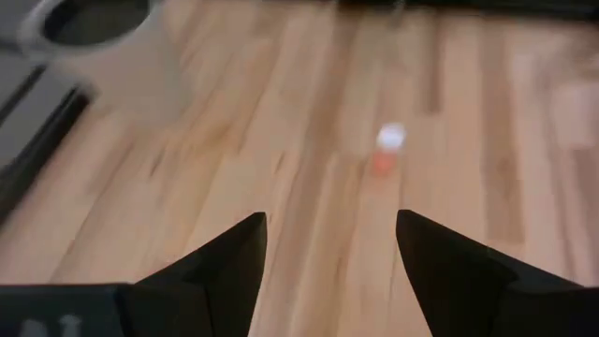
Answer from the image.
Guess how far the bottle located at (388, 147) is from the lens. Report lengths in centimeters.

Approximately 32.7 cm

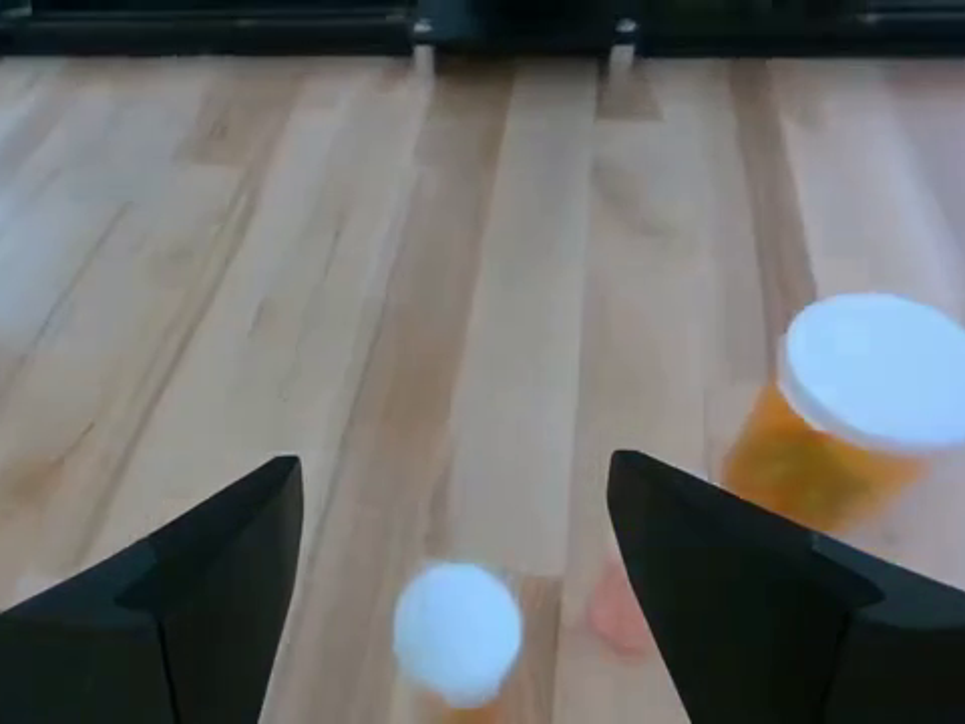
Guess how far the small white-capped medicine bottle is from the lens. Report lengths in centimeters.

Approximately 13.9 cm

